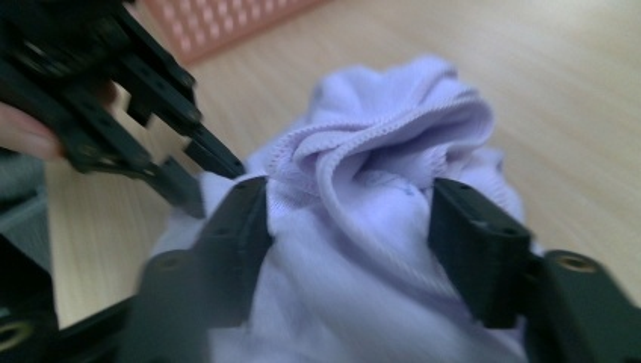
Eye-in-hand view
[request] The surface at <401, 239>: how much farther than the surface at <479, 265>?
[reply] 0.030 m.
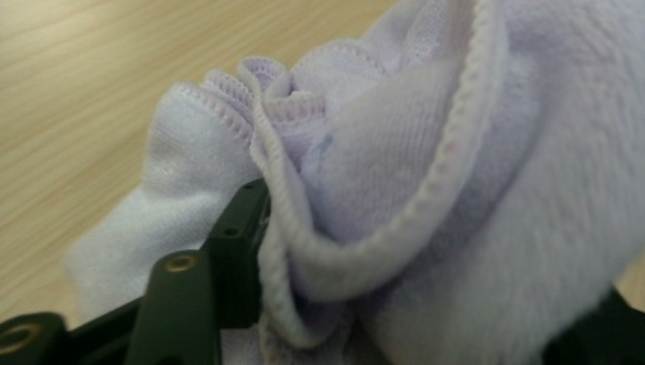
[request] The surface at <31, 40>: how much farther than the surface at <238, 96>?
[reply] 0.050 m.
